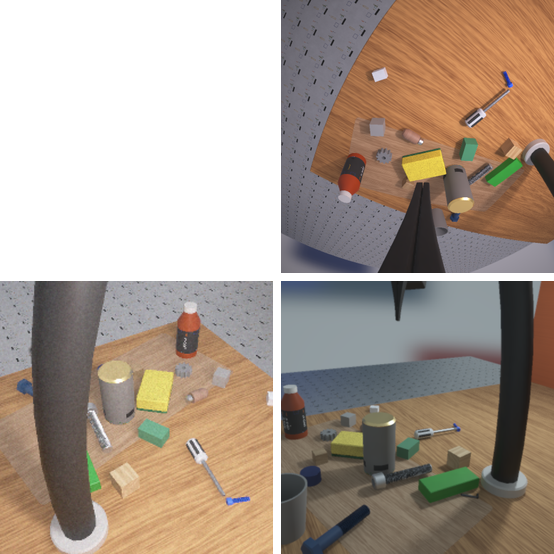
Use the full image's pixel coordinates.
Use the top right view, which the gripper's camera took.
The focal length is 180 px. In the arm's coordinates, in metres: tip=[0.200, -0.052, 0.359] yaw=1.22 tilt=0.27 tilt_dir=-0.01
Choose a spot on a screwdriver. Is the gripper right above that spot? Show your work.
Screwdriver: at (481, 113)
Going straight down, the gripper lands at: (420, 76)
Gap right in the image ≈ 0.130 m
Gap up in the image ≈ -0.079 m
Image right, in the arm's axes = (cos(yaw), sin(yaw)) = (cos(1.22), sin(1.22)) = (0.344, 0.939)
Image up, in the arm's axes = (-sin(yaw), cos(yaw)) = (-0.939, 0.344)
Move = gap right × image right + gap up × image up = 0.130 × (0.344, 0.939) + (-0.079) × (-0.939, 0.344) = (0.119, 0.095) m
New position = tip + move = (0.200, -0.052) + (0.119, 0.095) = (0.319, 0.043) m
Distance to move = √(0.119² + 0.095²) = 0.152 m
Lined up (within 0.02 m)? 0.152 ≥ 0.02, so no
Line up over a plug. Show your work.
Plug: at (412, 136)
Going straight down, the gripper lands at: (420, 76)
Gap right in the image ≈ -0.023 m
Gap up in the image ≈ -0.132 m
Image right, in the arm's axes = (cos(yaw), sin(yaw)) = (cos(1.22), sin(1.22)) = (0.344, 0.939)
Image up, in the arm's axes = (-sin(yaw), cos(yaw)) = (-0.939, 0.344)
Move = gap right × image right + gap up × image up = -0.023 × (0.344, 0.939) + (-0.132) × (-0.939, 0.344) = (0.116, -0.067) m
New position = tip + move = (0.200, -0.052) + (0.116, -0.067) = (0.316, -0.119) m
Distance to move = √(0.116² + (-0.067)²) = 0.134 m
Already lined up (within 0.02 m)? 0.134 ≥ 0.02, so no
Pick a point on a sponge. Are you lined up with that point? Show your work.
Sponge: at (423, 165)
Going straight down, the gripper lands at: (420, 76)
Gap right in the image ≈ -0.001 m
Gap up in the image ≈ -0.211 m
Image right, in the arm's axes = (cos(yaw), sin(yaw)) = (cos(1.22), sin(1.22)) = (0.344, 0.939)
Image up, in the arm's axes = (-sin(yaw), cos(yaw)) = (-0.939, 0.344)
Move = gap right × image right + gap up × image up = -0.001 × (0.344, 0.939) + (-0.211) × (-0.939, 0.344) = (0.198, -0.074) m
New position = tip + move = (0.200, -0.052) + (0.198, -0.074) = (0.398, -0.126) m
Distance to move = √(0.198² + (-0.074)²) = 0.211 m
Lined up (within 0.02 m)? 0.211 ≥ 0.02, so no
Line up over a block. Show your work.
Block: at (380, 74)
Going straight down, the gripper lands at: (420, 76)
Gap right in the image ≈ -0.078 m
Gap up in the image ≈ 0.013 m
Image right, in the arm's axes = (cos(yaw), sin(yaw)) = (cos(1.22), sin(1.22)) = (0.344, 0.939)
Image up, in the arm's axes = (-sin(yaw), cos(yaw)) = (-0.939, 0.344)
Move = gap right × image right + gap up × image up = -0.078 × (0.344, 0.939) + 0.013 × (-0.939, 0.344) = (-0.039, -0.069) m
New position = tip + move = (0.200, -0.052) + (-0.039, -0.069) = (0.161, -0.121) m
Distance to move = √((-0.039)² + (-0.069)²) = 0.079 m
Already lined up (within 0.02 m)? 0.079 ≥ 0.02, so no
